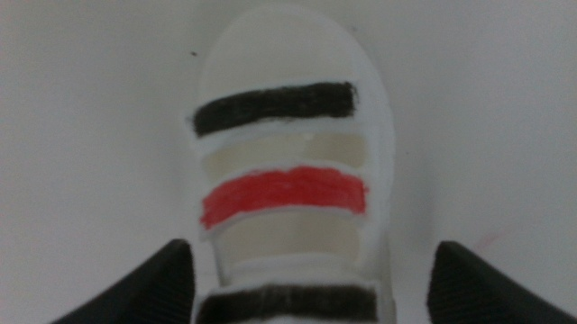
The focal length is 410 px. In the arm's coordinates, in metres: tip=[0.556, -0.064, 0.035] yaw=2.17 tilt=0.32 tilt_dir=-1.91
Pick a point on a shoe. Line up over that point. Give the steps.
Shoe: pixel (288, 171)
Where the gripper would land: (315, 255)
Offset right in the picture ≈ -0.001 m
Offset up in the picture ≈ 0.034 m
Picture right, in the arm's axes = (cos(yaw), sin(yaw)) = (cos(2.17), sin(2.17)) = (-0.564, 0.826)
Picture up, in the arm's axes = (-sin(yaw), cos(yaw)) = (-0.826, -0.564)
Move = offset right · picture right + offset up · picture up = -0.001 · (-0.564, 0.826) + 0.034 · (-0.826, -0.564) = (-0.028, -0.020) m
New position = tip + move = (0.556, -0.064) + (-0.028, -0.020) = (0.528, -0.084) m
Distance to move = √((-0.028)² + (-0.020)²) = 0.034 m
Lined up before moving (within 0.02 m)? 0.034 ≥ 0.02, so no
